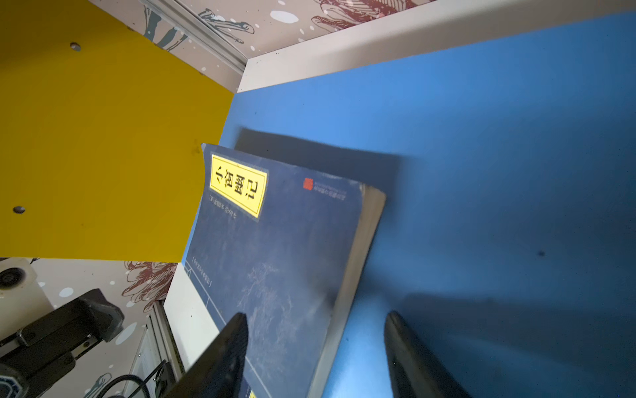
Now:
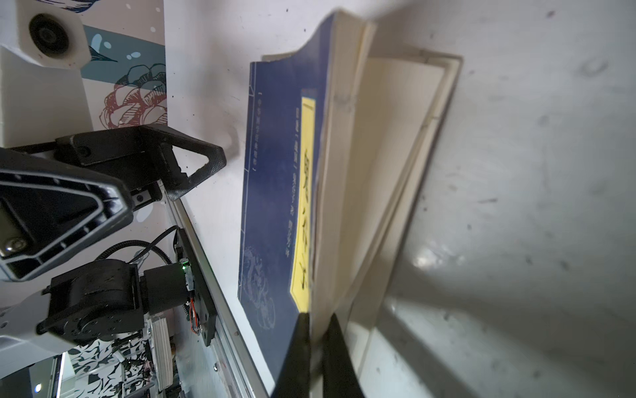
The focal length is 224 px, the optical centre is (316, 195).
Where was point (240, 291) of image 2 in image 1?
out of view
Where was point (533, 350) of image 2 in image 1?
out of view
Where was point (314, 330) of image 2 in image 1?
moved
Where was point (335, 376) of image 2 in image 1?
on the gripper
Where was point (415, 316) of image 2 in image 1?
out of view
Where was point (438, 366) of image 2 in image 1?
out of view
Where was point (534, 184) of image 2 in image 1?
out of view
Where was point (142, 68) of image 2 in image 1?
hidden
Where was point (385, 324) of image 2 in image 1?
out of view
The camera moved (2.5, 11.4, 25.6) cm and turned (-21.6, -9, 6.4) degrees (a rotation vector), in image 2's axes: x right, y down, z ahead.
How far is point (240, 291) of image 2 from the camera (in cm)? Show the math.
Match in image 1: out of view, so can't triangulate
Estimated depth ≈ 20.0 cm
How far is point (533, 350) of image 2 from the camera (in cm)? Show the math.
Match in image 1: out of view, so can't triangulate
Estimated depth ≈ 6.0 cm
